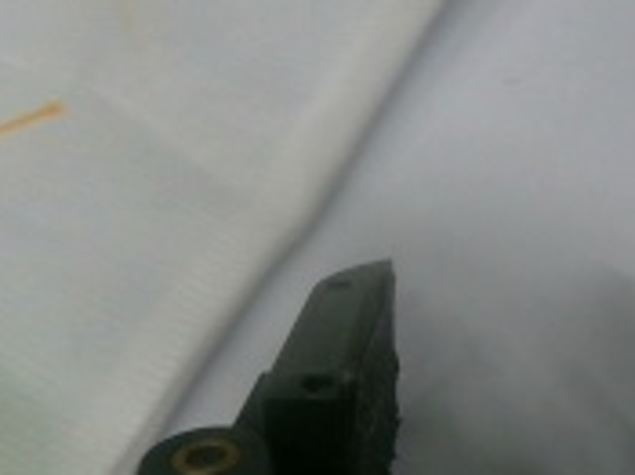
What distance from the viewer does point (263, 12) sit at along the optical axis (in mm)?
157

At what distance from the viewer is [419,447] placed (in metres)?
0.114

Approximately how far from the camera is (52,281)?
0.132 meters

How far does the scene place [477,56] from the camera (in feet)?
0.490

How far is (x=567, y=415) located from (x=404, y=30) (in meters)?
0.080

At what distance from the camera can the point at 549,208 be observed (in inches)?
5.22

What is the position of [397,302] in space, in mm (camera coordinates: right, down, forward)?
(13, 11, 126)

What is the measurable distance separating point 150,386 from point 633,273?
0.259 ft

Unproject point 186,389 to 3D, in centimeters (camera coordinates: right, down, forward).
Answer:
(-1.9, 2.3, 12.2)

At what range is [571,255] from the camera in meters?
0.128

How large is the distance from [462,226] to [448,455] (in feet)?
0.128

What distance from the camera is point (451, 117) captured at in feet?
0.469

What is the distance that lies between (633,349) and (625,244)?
19mm

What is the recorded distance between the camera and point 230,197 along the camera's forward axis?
13.7 cm

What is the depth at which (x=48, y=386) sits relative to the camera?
0.403 ft

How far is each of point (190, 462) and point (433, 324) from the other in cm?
6.0

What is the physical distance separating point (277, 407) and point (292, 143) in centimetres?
7.6

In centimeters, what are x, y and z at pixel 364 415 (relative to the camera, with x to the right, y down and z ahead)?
(0.5, 1.8, 7.7)
